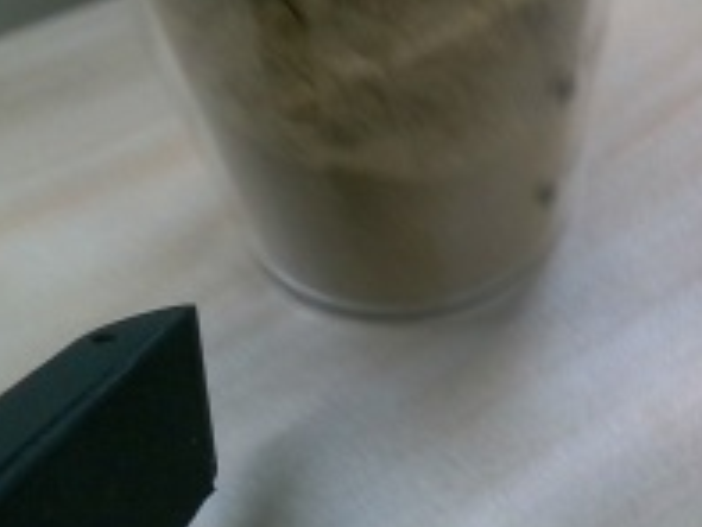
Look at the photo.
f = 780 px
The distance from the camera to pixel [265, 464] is 10.8 cm.
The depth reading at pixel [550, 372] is 10.5 cm.
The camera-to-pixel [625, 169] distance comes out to 12.1 cm.
